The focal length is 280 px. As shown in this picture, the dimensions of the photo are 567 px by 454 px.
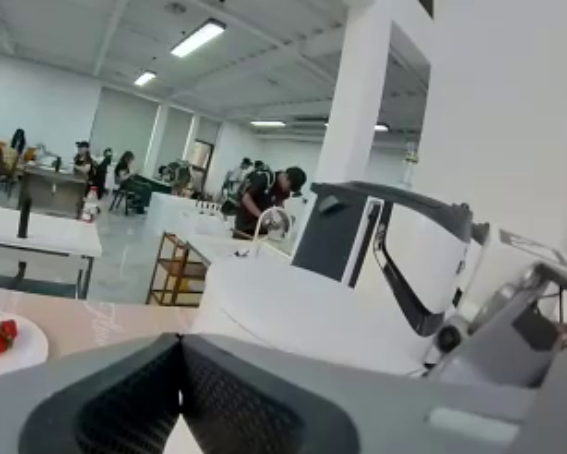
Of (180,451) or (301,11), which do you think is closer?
(180,451)

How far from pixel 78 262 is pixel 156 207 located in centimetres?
338.5

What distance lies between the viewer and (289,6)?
7.454 ft

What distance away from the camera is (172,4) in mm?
1801

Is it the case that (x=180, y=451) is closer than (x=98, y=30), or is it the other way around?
(x=180, y=451)

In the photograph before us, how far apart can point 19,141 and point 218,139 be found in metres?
3.748

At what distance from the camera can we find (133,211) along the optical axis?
4554 mm

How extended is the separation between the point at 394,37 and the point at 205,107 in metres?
3.376

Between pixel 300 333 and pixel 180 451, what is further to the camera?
pixel 180 451

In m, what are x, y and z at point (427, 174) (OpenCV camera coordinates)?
(1.250, -0.420, 2.433)

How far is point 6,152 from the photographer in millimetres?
2526

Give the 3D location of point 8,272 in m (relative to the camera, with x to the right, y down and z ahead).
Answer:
(-2.014, 0.418, 1.419)

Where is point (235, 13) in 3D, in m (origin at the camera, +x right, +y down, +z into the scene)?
(-0.354, -2.258, 2.480)

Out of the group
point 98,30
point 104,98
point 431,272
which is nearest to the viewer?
point 431,272

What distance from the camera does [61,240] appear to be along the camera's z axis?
96.3cm

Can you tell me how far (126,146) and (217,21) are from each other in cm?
309.0

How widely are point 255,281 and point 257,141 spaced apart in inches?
200.81

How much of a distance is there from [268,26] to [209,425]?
3.456 meters

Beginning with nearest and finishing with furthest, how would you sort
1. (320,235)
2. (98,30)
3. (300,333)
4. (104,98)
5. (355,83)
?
(300,333)
(320,235)
(355,83)
(98,30)
(104,98)

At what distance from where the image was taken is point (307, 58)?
3.164m

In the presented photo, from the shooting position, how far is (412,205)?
1100mm

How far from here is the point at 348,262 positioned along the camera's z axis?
1228 mm

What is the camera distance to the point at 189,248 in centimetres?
173.2
